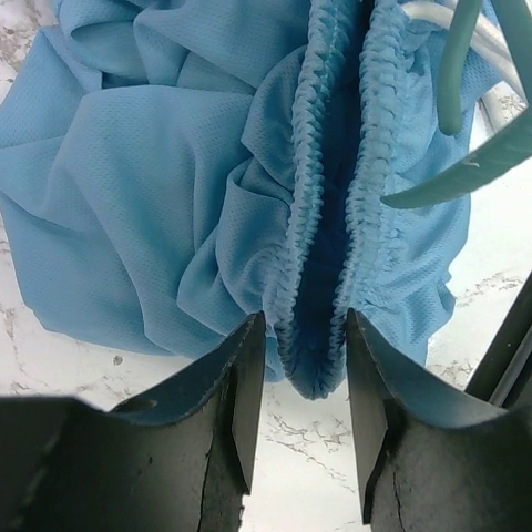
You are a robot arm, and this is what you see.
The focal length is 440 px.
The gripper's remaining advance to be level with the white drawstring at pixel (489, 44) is 91 mm.
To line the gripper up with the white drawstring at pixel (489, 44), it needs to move 71 mm right.
